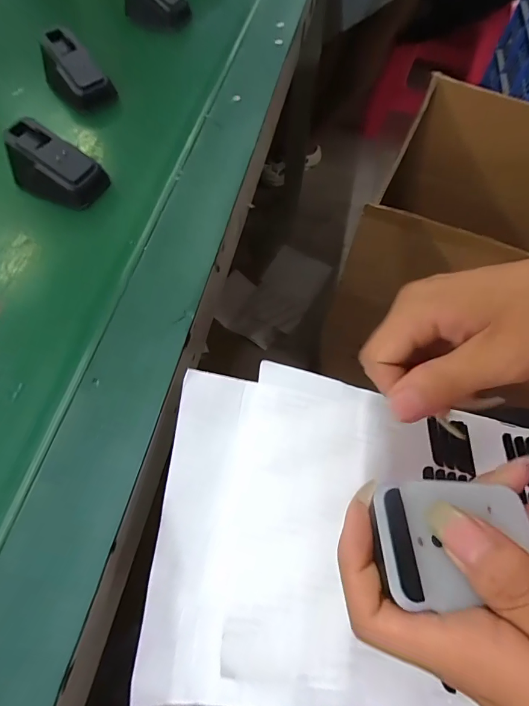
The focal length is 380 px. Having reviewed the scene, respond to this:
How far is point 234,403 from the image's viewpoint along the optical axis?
0.799 ft

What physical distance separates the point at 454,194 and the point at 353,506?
811 millimetres

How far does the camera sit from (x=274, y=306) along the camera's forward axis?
1137 millimetres

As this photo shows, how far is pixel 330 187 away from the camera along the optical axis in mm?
1416

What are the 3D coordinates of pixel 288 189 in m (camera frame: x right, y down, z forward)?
(0.082, -0.568, 1.332)

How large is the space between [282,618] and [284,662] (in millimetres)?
17

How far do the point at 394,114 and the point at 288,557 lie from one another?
4.690 ft

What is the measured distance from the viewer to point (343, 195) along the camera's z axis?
1.47 m

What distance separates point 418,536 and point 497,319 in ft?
0.35

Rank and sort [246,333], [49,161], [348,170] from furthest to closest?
1. [348,170]
2. [246,333]
3. [49,161]

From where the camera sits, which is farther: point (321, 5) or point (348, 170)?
point (348, 170)

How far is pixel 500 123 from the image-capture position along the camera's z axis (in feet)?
2.17

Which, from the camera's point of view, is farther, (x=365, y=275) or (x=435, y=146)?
(x=435, y=146)

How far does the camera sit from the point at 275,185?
1.31 m

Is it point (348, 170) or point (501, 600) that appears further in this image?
point (348, 170)

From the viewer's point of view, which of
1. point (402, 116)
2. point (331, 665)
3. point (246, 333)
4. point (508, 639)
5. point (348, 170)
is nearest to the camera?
point (508, 639)

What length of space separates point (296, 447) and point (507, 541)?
122 millimetres

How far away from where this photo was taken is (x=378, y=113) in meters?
1.27

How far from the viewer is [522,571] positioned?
13.4 centimetres

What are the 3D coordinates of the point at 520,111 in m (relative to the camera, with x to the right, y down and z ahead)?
(0.424, -0.400, 0.639)

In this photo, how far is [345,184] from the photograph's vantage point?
1465mm

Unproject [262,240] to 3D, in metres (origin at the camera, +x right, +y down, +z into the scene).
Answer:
(-0.006, -0.343, 1.176)

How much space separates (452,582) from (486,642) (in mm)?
19
